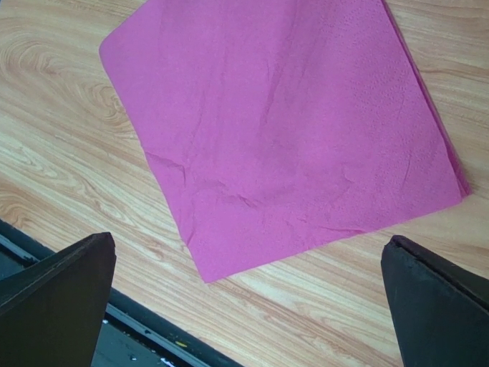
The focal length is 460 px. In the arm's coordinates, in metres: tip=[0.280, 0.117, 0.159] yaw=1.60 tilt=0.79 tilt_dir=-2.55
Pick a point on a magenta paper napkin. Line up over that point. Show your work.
Magenta paper napkin: at (301, 157)
Where the gripper would land: (363, 169)
Offset right in the picture ≈ -0.040 m
Offset up in the picture ≈ 0.005 m
Picture right, in the arm's axes = (cos(yaw), sin(yaw)) = (cos(1.60), sin(1.60)) = (-0.029, 1.000)
Picture up, in the arm's axes = (-sin(yaw), cos(yaw)) = (-1.000, -0.029)
Move = offset right * picture right + offset up * picture up = -0.040 * (-0.029, 1.000) + 0.005 * (-1.000, -0.029) = (-0.004, -0.040) m
New position = tip + move = (0.280, 0.117) + (-0.004, -0.040) = (0.276, 0.077) m
Distance to move = sqrt((-0.004)^2 + (-0.040)^2) = 0.040 m
Lined up to begin with (within 0.02 m)? 0.040 >= 0.02, so no
